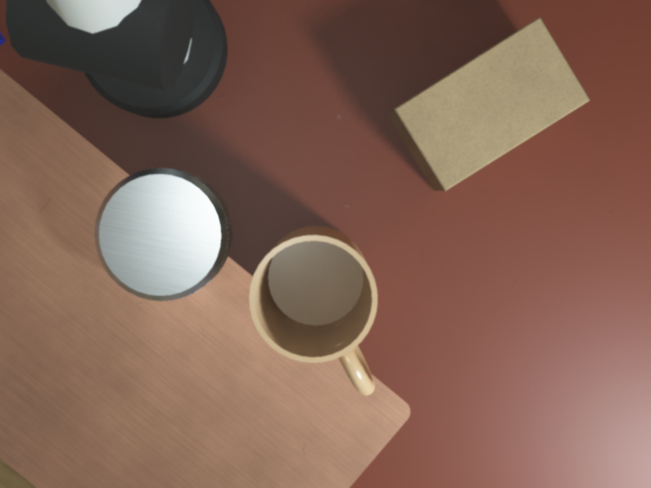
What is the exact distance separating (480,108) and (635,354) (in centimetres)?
20.7

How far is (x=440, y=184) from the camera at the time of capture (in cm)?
50.9

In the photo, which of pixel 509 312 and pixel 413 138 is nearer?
pixel 413 138

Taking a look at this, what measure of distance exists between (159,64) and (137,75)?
0.016 metres

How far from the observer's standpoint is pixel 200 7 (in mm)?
519

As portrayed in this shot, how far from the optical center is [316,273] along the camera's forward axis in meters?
0.560

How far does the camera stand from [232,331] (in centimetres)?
56.7

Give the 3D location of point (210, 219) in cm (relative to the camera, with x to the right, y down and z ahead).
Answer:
(-7.3, -1.5, 52.7)

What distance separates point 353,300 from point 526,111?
0.166 meters

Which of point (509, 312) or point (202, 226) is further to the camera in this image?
point (509, 312)

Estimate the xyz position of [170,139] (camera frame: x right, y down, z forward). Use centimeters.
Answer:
(-10.4, -7.0, 55.9)

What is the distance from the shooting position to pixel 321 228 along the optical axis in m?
0.528

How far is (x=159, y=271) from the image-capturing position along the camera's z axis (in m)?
0.529

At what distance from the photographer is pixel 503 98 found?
0.503m

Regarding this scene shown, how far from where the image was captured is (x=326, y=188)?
561 mm

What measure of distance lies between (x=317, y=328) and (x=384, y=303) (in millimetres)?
51

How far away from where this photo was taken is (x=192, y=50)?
1.709 feet

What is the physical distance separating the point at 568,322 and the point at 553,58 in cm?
17.9

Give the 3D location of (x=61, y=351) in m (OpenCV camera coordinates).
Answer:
(-0.179, 0.073, 0.568)

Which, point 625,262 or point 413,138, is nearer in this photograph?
point 413,138

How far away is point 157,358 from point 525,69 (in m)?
0.304
